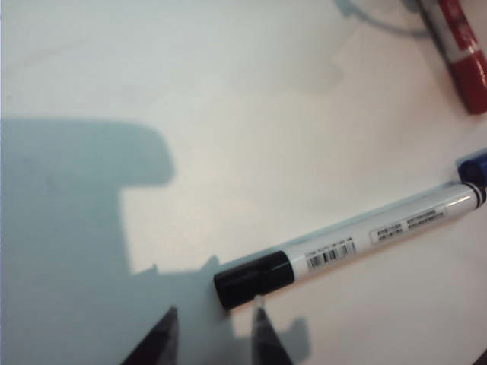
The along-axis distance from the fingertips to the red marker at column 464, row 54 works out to 0.131 m.
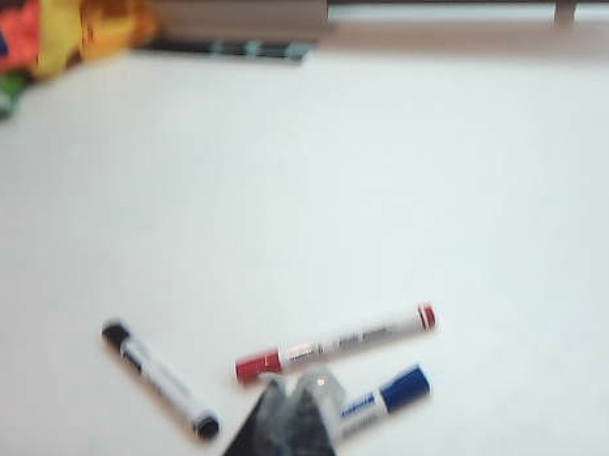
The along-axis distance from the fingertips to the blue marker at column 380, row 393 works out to 0.184 m.
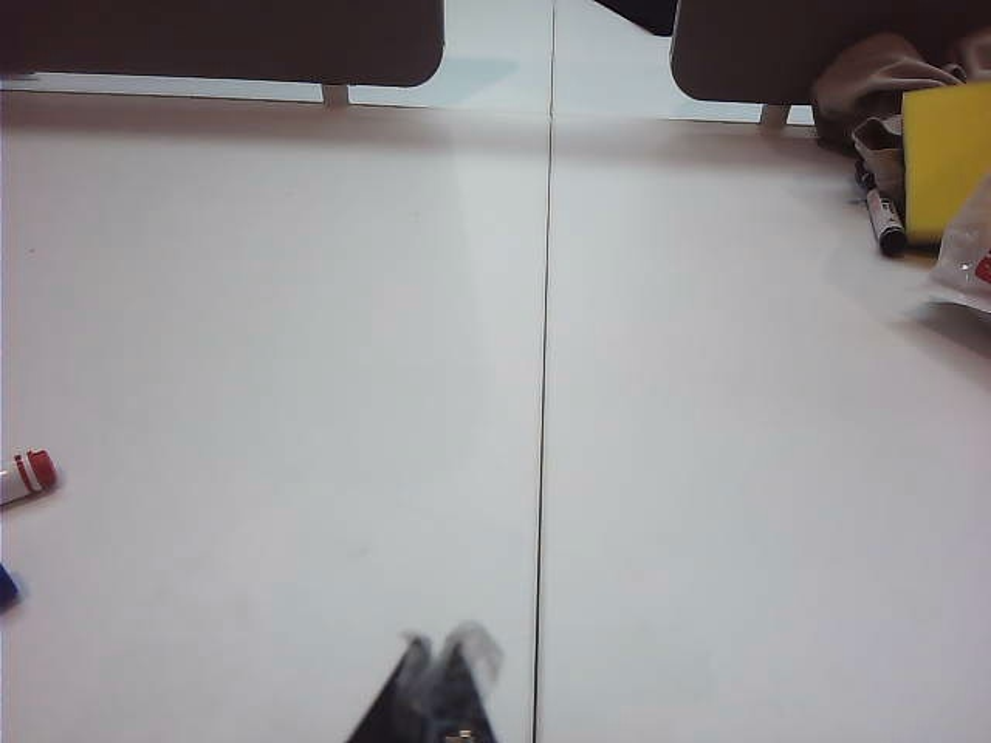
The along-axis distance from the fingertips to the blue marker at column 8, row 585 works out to 0.093 m.
